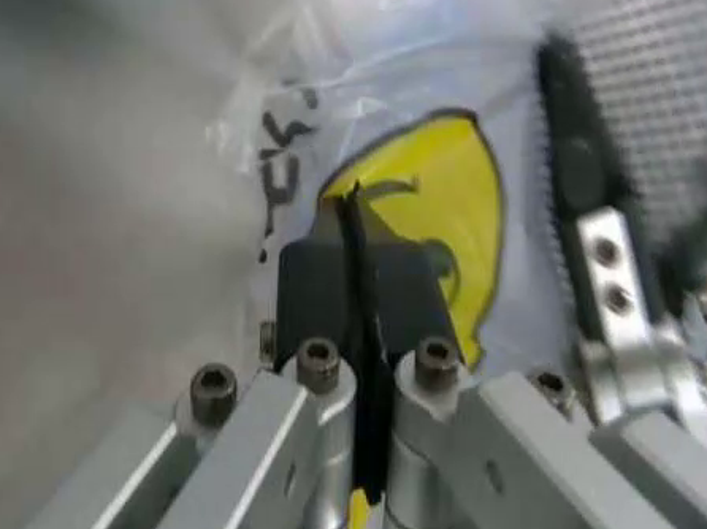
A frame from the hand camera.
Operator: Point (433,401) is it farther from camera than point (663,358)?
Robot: no
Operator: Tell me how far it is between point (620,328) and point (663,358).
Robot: 1.3 centimeters
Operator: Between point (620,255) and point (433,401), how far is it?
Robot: 8.5 centimeters
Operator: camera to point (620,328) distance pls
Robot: 14.9 centimeters
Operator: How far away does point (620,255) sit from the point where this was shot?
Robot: 15.0 centimeters
